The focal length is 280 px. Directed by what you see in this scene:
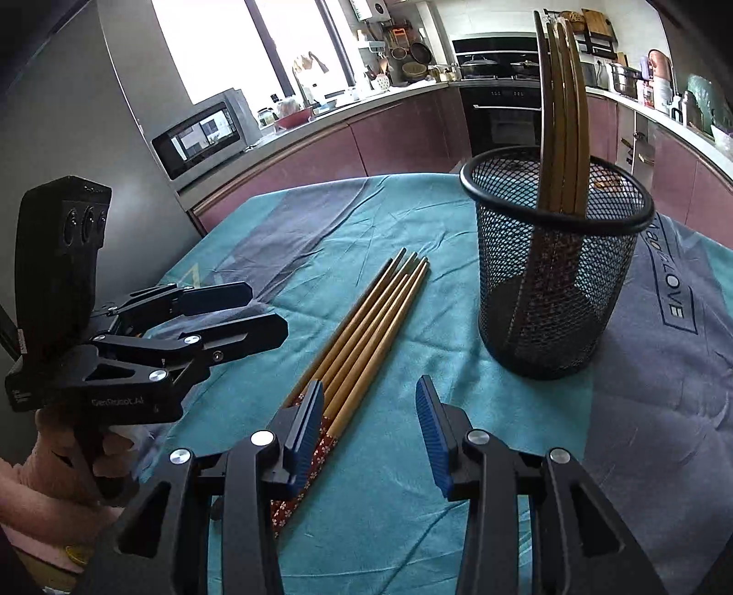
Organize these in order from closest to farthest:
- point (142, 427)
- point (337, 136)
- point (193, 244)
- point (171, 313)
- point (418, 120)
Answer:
point (171, 313)
point (142, 427)
point (193, 244)
point (337, 136)
point (418, 120)

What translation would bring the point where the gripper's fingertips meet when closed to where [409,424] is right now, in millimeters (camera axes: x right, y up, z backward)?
(19, -17, -3)

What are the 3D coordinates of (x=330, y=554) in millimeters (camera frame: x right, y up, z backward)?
(-17, -109, -95)

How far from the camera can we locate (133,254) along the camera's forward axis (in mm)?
415

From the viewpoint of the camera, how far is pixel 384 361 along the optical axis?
0.531 feet

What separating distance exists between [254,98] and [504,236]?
68.19 inches

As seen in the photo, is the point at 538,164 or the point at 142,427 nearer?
the point at 538,164

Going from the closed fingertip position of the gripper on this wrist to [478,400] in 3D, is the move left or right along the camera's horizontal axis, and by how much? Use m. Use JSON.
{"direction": "right", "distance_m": 0.054}

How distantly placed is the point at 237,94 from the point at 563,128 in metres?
1.058

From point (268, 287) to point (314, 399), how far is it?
175 mm

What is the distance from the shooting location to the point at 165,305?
5.74 inches

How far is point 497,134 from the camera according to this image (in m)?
1.667

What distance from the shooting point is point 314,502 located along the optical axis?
0.377 ft

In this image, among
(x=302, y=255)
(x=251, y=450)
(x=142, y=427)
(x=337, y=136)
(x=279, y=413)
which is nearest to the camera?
(x=251, y=450)

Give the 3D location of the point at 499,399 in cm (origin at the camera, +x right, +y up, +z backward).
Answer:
(6.5, -4.1, -12.6)

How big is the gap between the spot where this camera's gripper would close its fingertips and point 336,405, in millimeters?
27

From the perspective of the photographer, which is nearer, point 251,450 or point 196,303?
point 251,450

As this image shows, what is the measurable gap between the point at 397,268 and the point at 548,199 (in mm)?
126

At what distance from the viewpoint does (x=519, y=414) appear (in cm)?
11.7

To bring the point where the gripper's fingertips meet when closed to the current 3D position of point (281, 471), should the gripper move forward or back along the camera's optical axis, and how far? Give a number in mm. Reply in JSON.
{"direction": "back", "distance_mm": 62}

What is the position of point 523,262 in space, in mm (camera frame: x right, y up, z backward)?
(58, 20, -93)

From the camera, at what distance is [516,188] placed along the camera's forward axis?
119 mm

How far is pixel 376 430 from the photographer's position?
0.442 feet

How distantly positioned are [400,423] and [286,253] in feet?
0.712

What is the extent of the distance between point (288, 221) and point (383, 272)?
197mm

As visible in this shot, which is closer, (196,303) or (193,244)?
(196,303)

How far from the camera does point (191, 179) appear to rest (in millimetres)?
681
